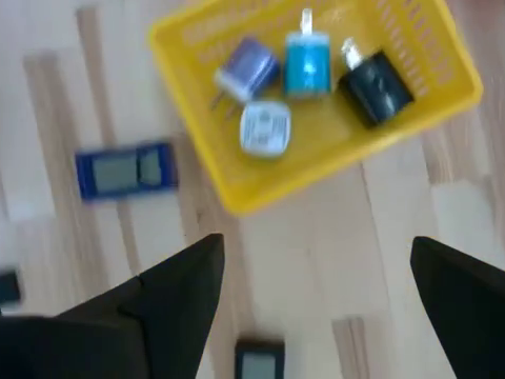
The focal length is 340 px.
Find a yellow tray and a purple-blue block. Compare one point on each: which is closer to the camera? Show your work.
Yellow tray: at (314, 135), depth ≈ 23.9 cm
Purple-blue block: at (248, 68), depth ≈ 21.2 cm
Compare the depths: 21.2 < 23.9
Answer: purple-blue block
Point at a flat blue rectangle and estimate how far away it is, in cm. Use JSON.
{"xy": [127, 167], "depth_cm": 23.5}
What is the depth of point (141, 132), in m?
0.24
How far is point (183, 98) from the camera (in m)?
0.19
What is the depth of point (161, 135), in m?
0.24
